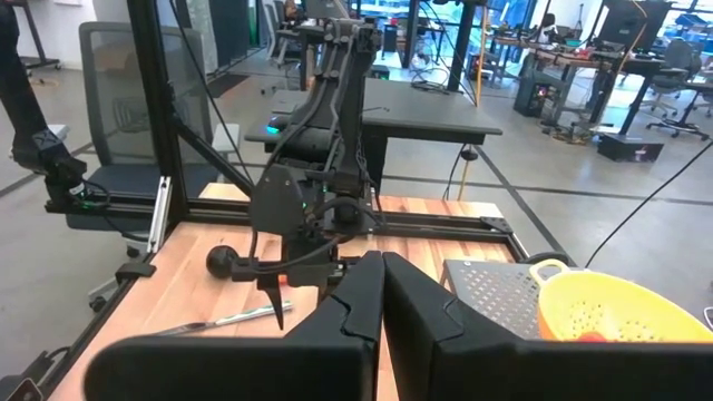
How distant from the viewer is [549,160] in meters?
3.719

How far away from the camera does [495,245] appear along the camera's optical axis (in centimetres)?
80.7

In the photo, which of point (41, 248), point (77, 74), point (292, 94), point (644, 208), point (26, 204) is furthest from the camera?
point (77, 74)

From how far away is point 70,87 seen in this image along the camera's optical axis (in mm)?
4406

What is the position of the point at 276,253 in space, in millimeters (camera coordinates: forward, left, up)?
(723, 153, -101)

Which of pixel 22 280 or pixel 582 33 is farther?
pixel 582 33

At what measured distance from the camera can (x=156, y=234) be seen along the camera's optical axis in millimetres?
705

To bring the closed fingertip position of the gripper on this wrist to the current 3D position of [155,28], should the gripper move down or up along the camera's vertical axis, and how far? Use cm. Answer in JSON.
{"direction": "up", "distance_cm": 30.9}

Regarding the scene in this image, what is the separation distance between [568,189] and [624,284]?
3.231 metres

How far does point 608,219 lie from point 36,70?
6.938 metres

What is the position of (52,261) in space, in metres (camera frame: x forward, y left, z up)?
(1.901, 1.593, -0.309)

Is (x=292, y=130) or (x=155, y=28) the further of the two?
(x=155, y=28)

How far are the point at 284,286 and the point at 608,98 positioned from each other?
194.31 inches

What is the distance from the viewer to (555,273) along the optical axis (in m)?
0.385

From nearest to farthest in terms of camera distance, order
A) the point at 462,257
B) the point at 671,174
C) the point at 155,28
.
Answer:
the point at 155,28 < the point at 462,257 < the point at 671,174

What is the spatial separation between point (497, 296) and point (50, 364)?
0.576 meters

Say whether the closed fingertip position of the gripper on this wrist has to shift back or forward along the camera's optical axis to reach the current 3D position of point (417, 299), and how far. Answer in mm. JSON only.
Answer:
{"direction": "back", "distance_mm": 35}

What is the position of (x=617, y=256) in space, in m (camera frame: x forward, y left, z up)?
(2.339, -1.725, -0.351)

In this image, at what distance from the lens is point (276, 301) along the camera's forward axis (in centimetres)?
48.4

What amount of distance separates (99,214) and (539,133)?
15.796ft

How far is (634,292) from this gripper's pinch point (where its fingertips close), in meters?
0.393

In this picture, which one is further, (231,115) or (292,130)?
(231,115)

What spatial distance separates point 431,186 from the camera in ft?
9.847

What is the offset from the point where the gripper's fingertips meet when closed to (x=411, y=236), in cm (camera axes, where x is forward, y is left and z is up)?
(70.2, -12.0, -5.7)

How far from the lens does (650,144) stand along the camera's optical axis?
150.36 inches

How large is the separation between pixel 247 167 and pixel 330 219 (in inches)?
96.49

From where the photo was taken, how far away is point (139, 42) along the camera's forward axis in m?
0.604
